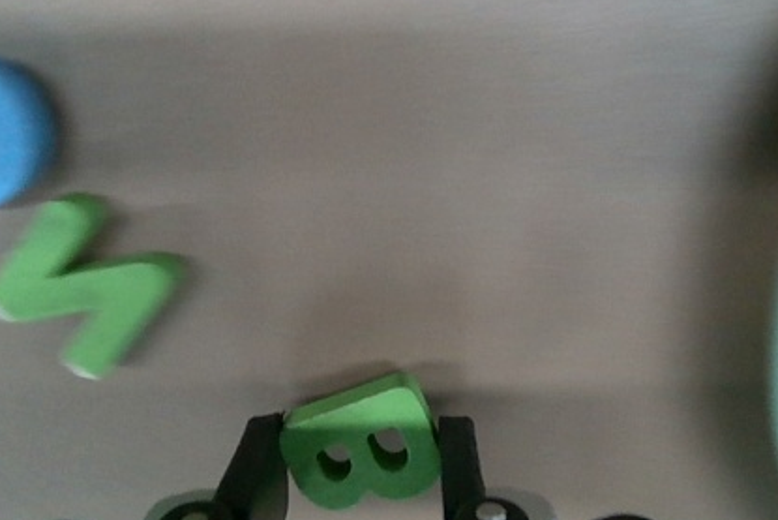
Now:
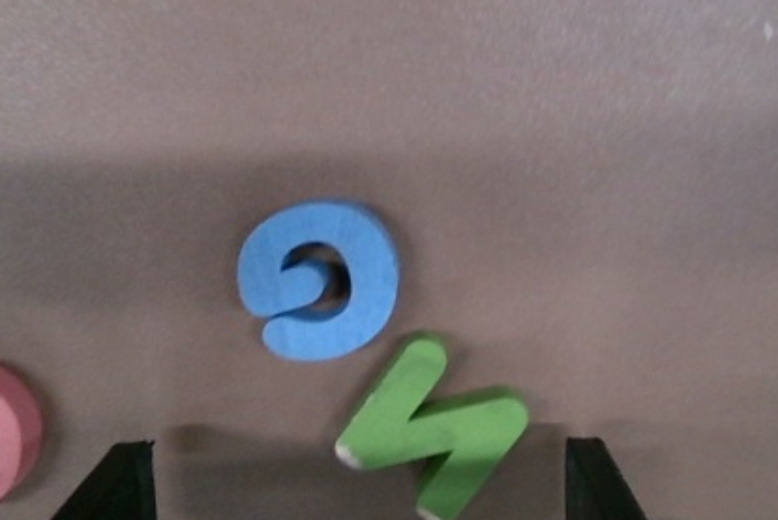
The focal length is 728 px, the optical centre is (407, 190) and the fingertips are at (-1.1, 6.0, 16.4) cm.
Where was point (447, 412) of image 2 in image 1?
[86, 272]
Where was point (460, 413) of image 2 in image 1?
[99, 275]
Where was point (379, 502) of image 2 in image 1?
[39, 354]
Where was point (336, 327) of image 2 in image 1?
out of view
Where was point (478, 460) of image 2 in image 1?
[120, 321]
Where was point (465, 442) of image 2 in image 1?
[107, 302]
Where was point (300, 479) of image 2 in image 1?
out of view
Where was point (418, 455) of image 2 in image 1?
[62, 311]
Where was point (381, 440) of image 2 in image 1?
[24, 294]
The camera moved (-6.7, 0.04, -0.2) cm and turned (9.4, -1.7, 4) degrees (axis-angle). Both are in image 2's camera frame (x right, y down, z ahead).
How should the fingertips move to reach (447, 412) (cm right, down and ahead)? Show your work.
Match in image 1: (86, 272)
Lens distortion: small
Corrected for the turn = (86, 272) rotated by (-9.4, 1.7, -4) degrees = (112, 417)
Disparity in x = 112 - 447 = -335 px
Pixels from centre = 112 - 407 = -295 px
Depth = (focal length × move right - pixels from centre × move ahead) / disparity = (728 × (-6.7) - (-295) × (-0.2)) / (-335) = (-4877.6 - 59) / (-335) = -4936.6 / (-335) = 14.7 cm
Right of the camera = (x - centre x) × depth / focal length = (447 - 407) × 14.7 / 728 = 0.8 cm
Down from the camera = (y - centre y) × depth / focal length = (412 - 190) × 14.7 / 728 = 4.5 cm
Offset = (right, down, depth) - fingertips = (0.8, 4.5, 14.7) - (-1.1, 6.0, 16.4) = (1.9, -1.5, -1.7) cm
Between the fingers? maybe
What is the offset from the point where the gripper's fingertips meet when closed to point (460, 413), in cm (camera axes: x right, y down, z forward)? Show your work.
Match in image 1: (99, 275)
Lens distortion: small
Corrected for the turn = (99, 275) rotated by (-9.4, 1.7, -4) degrees = (125, 419)
Disparity in x = 125 - 460 = -335 px
Pixels from centre = 125 - 407 = -282 px
Depth = (focal length × move right - pixels from centre × move ahead) / disparity = (728 × (-6.7) - (-282) × (-0.2)) / (-335) = (-4877.6 - 56.4) / (-335) = -4934 / (-335) = 14.7 cm
Right of the camera = (x - centre x) × depth / focal length = (460 - 407) × 14.7 / 728 = 1.1 cm
Down from the camera = (y - centre y) × depth / focal length = (413 - 190) × 14.7 / 728 = 4.5 cm
Offset = (right, down, depth) - fingertips = (1.1, 4.5, 14.7) - (-1.1, 6.0, 16.4) = (2.2, -1.5, -1.7) cm
Between the fingers? maybe
